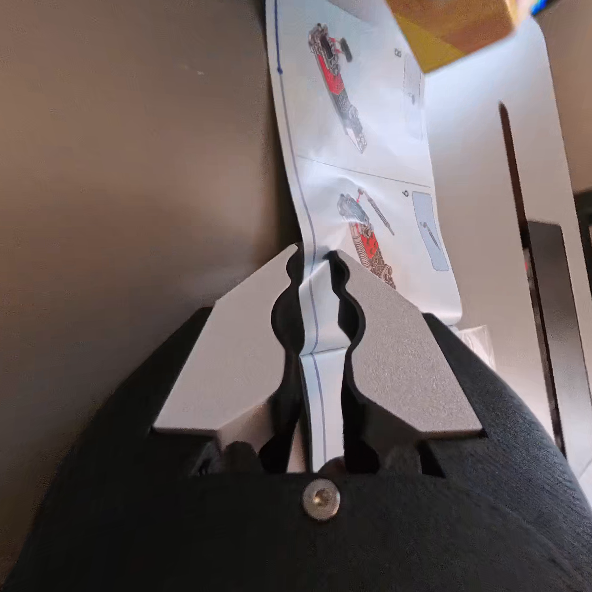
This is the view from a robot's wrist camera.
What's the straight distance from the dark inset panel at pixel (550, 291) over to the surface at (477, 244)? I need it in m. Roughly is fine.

0.14

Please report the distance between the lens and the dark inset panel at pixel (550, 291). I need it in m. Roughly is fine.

0.31

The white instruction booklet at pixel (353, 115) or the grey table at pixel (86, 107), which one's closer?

grey table

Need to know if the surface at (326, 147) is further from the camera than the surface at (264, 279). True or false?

true

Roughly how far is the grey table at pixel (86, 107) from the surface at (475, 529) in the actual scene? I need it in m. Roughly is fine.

0.16

